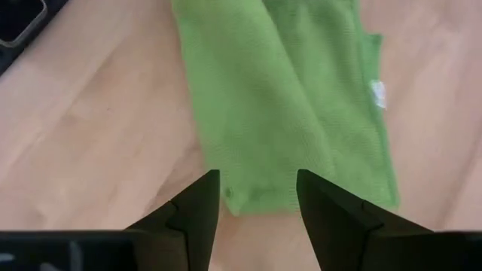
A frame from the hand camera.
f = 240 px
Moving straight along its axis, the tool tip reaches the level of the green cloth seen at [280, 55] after 2.8 inches.
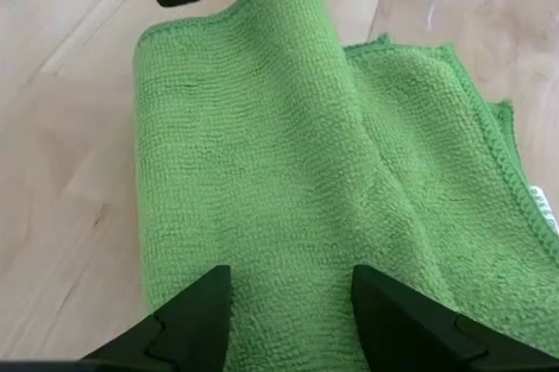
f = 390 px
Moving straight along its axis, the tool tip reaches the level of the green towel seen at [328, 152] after 1.3 inches.
